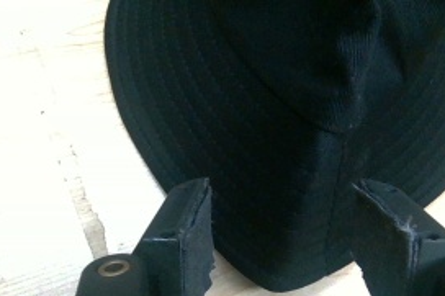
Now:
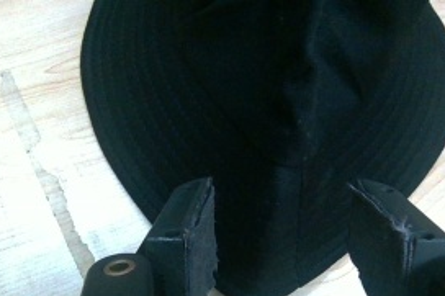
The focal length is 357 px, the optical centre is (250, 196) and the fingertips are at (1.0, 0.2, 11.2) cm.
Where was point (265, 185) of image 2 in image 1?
[305, 152]
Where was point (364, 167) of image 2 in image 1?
[400, 154]
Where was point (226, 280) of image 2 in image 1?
[250, 260]
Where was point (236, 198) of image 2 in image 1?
[267, 171]
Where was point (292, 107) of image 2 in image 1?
[345, 62]
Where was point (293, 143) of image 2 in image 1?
[342, 105]
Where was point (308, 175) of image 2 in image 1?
[350, 149]
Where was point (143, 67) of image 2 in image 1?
[171, 34]
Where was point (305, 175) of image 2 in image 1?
[346, 148]
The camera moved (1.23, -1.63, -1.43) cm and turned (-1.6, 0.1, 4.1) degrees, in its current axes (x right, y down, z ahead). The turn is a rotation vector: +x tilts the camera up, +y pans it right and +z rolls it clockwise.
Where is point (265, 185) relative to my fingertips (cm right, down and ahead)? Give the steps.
In image 1: (305, 152)
Lens distortion: small
Without the rotation = (305, 152) rotated by (1.6, -0.1, -4.1) degrees = (301, 138)
Parallax in y = 138 − 185 = -47 px
Pixels from centre = 138 − 196 = -58 px
Depth = (focal length × move down − pixels from centre × move ahead) / parallax = (357 × (-1.63) − (-58) × (-1.43)) / (-47) = (-581.91 − 82.94) / (-47) = -664.85 / (-47) = 14.1 cm
Right of the camera = (x − centre x) × depth / focal length = (265 − 250) × 14.1 / 357 = 0.6 cm
Down from the camera = (y − centre y) × depth / focal length = (185 − 196) × 14.1 / 357 = -0.4 cm
From the fingertips = (right, down, depth) − fingertips = (0.6, -0.4, 14.1) − (1.0, 0.2, 11.2) = (-0.4, -0.6, 2.9) cm
Would the fingertips close on that exact spot? no
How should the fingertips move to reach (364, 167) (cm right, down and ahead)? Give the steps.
In image 1: (400, 154)
Lens distortion: small
Without the rotation = (400, 154) rotated by (1.6, -0.1, -4.1) degrees = (396, 133)
Parallax in y = 133 − 167 = -34 px
Pixels from centre = 133 − 196 = -63 px
Depth = (focal length × move down − pixels from centre × move ahead) / parallax = (357 × (-1.63) − (-63) × (-1.43)) / (-34) = (-581.91 − 90.09) / (-34) = -672 / (-34) = 19.8 cm
Right of the camera = (x − centre x) × depth / focal length = (364 − 250) × 19.8 / 357 = 6.3 cm
Down from the camera = (y − centre y) × depth / focal length = (167 − 196) × 19.8 / 357 = -1.6 cm
From the fingertips = (right, down, depth) − fingertips = (6.3, -1.6, 19.8) − (1.0, 0.2, 11.2) = (5.3, -1.8, 8.6) cm
Would the fingertips close on that exact spot? no
